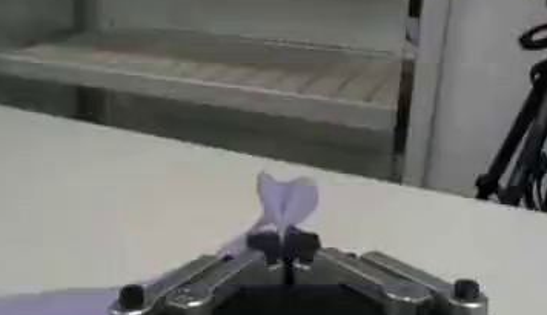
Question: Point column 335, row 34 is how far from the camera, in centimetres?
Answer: 114.2 cm

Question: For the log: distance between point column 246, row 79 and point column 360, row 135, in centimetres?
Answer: 34.8 cm

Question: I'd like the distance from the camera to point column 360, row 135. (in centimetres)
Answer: 116.2 cm

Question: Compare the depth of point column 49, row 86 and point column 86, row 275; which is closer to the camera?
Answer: point column 86, row 275

